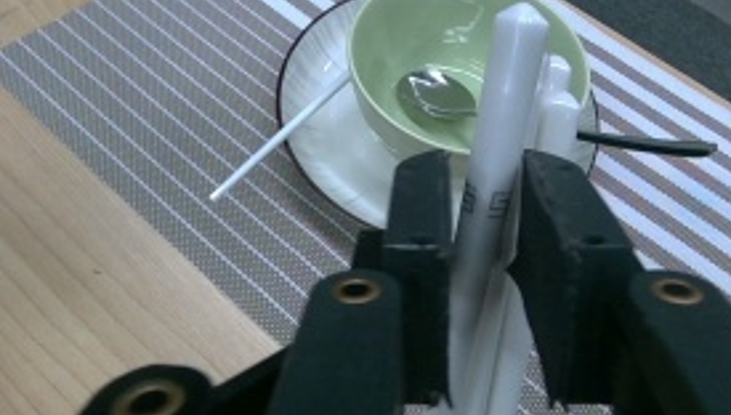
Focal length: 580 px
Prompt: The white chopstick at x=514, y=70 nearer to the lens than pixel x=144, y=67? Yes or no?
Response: Yes.

